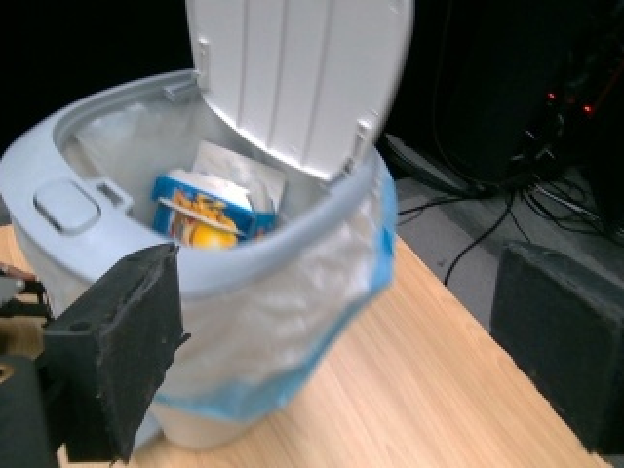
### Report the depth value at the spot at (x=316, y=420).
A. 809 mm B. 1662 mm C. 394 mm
C.

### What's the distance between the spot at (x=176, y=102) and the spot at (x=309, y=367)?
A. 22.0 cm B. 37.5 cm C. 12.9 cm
A.

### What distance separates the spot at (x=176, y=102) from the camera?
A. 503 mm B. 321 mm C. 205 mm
B.

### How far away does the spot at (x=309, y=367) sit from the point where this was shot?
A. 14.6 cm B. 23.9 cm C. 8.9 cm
B.

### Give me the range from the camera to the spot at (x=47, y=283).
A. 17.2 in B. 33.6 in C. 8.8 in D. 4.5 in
C.

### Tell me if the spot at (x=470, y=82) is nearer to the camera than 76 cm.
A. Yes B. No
B.

